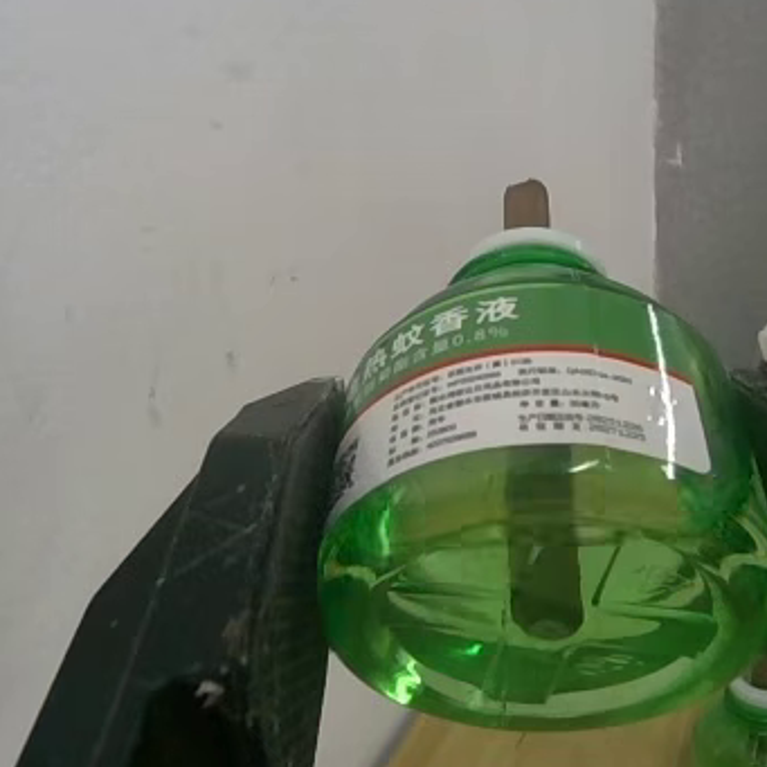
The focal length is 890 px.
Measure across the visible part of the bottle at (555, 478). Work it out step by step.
True size ~ 3.9 cm
Edge pixels: (323, 547), (739, 425)
Size in the image = sqrt((739 - 323)**2 + (547 - 425)**2) = 434 px
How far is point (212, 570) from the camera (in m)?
0.064
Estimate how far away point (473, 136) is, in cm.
37.3
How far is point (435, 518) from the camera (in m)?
0.070
